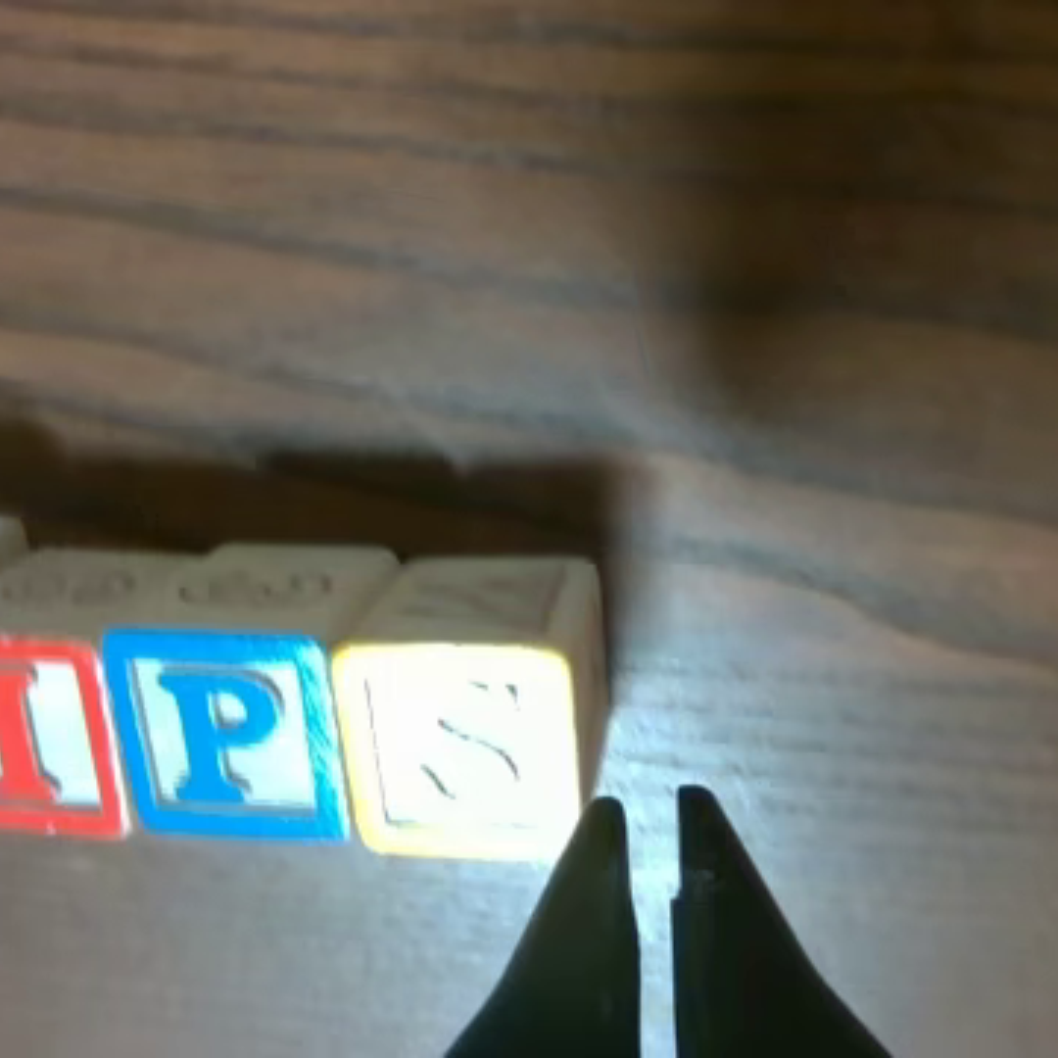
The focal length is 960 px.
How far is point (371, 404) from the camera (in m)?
0.137
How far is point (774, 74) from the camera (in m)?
0.119
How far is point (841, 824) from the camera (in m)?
0.152
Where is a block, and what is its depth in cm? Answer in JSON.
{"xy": [471, 659], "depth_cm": 11.6}
